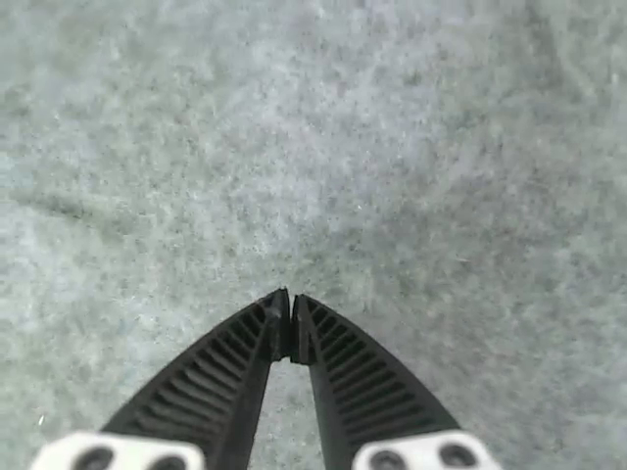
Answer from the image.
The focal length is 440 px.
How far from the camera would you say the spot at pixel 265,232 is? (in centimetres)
14.1 centimetres.
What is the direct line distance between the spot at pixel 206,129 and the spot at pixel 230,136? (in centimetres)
0.8 centimetres.
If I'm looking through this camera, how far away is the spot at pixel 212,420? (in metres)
0.086 metres.
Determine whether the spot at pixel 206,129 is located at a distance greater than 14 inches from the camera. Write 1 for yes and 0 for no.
0
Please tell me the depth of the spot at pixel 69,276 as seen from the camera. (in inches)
5.5 inches.
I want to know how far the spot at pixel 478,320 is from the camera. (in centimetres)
14.3 centimetres.
